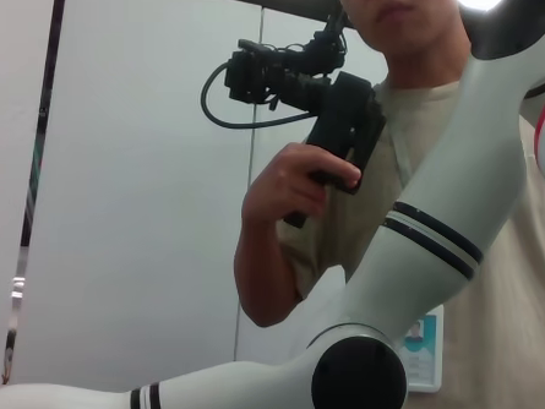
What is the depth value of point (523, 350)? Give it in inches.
29.0 inches

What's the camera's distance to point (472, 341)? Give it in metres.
0.743 metres

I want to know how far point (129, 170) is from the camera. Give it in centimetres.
125.3 centimetres

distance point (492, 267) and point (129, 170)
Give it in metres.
0.694 metres

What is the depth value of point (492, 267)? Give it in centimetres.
74.8 centimetres

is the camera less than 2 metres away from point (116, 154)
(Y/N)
Y

